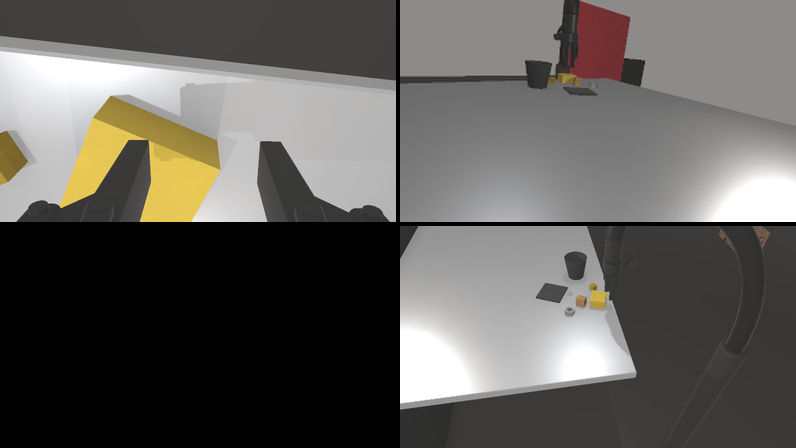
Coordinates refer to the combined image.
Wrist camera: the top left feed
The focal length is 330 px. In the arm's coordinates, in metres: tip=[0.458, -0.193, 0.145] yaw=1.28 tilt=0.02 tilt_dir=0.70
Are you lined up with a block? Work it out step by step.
Block: at (171, 160)
Going straight down, the gripper lands at: (202, 111)
Gap right in the picture ~ -0.015 m
Gap up in the picture ~ -0.013 m
Picture right, in the arm's axes = (cos(yaw), sin(yaw)) = (cos(1.28), sin(1.28)) = (0.287, 0.958)
Picture up, in the arm's axes = (-sin(yaw), cos(yaw)) = (-0.958, 0.287)
Move = gap right * picture right + gap up * picture up = -0.015 * (0.287, 0.958) + (-0.013) * (-0.958, 0.287) = (0.008, -0.018) m
Target = tip + move = (0.458, -0.193) + (0.008, -0.018) = (0.466, -0.211) m
Length of the move = sqrt(0.008**2 + (-0.018)**2) = 0.01970 m
Lined up (within 0.02 m)? 0.01970 < 0.02, so yes
